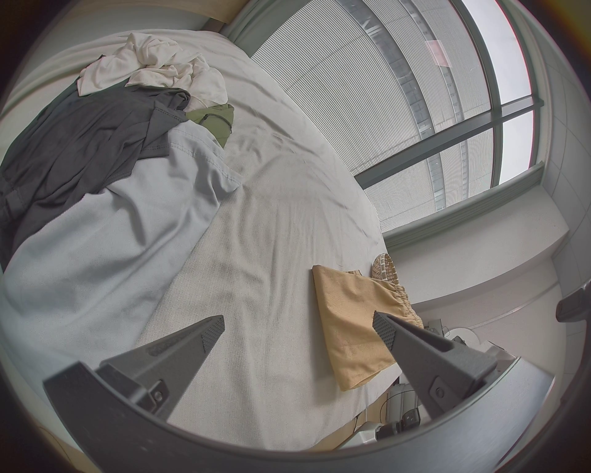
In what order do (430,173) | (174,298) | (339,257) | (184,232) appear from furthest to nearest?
1. (430,173)
2. (339,257)
3. (184,232)
4. (174,298)

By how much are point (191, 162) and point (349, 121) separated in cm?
126.4

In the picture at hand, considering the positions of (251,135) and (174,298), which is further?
(251,135)

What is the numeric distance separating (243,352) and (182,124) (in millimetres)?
324

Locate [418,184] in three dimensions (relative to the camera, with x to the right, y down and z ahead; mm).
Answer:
(1219, -513, 1284)

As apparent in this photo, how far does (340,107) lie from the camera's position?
0.937 metres

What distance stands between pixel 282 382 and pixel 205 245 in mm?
235

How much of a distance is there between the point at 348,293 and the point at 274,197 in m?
0.264

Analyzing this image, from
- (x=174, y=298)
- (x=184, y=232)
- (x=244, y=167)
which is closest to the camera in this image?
(x=174, y=298)

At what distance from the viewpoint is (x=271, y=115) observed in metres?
0.472

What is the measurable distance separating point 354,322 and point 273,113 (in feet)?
2.223

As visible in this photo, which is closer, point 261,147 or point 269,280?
point 269,280

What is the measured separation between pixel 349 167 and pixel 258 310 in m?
1.455

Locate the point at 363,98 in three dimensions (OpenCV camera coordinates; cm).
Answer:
(49.6, -99.7, 86.2)

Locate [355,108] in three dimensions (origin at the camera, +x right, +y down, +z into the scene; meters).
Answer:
(0.448, -0.943, 0.929)

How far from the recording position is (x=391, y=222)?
5.582 feet

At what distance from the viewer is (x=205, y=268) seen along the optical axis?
18.3cm

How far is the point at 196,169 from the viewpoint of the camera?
0.189m

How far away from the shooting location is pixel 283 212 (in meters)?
0.342

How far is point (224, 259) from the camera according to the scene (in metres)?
0.207

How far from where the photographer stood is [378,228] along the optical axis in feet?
4.016

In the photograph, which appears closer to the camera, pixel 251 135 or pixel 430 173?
pixel 251 135

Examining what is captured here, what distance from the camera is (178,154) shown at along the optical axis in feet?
0.531
